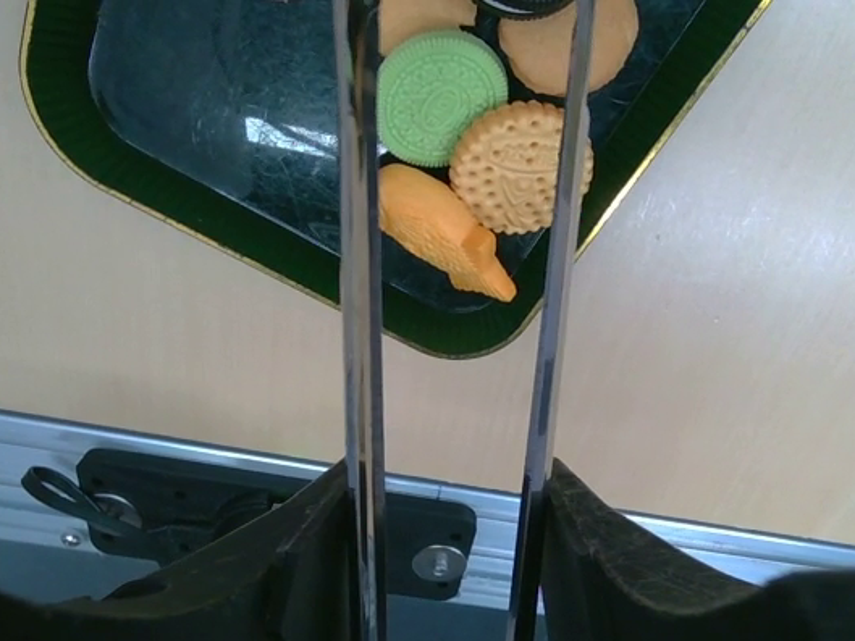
If the left and right halves of the photo were swapped, would the part of the black tray at pixel <185, 100> end up in the left half?
No
Which of the image's two halves, right or left, should you print if you want the part of the black tray at pixel <185, 100> in the print?
Left
